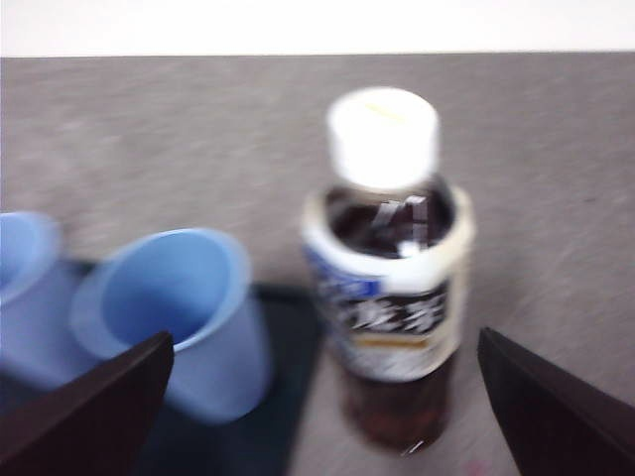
<question>How far do I need to slide sideways to line up with the bottle at (387, 235)? (Unit: millimetres) A rough figure will do.</question>
<answer>right: 19 millimeters</answer>
<question>Teleop check — nudging the hand 10 millimeters forward, would it still be short of the bottle at (387, 235)?</question>
<answer>yes</answer>
<question>In the camera's picture, would you move the gripper up or down to point at the bottle at (387, 235)?</question>
<answer>up</answer>
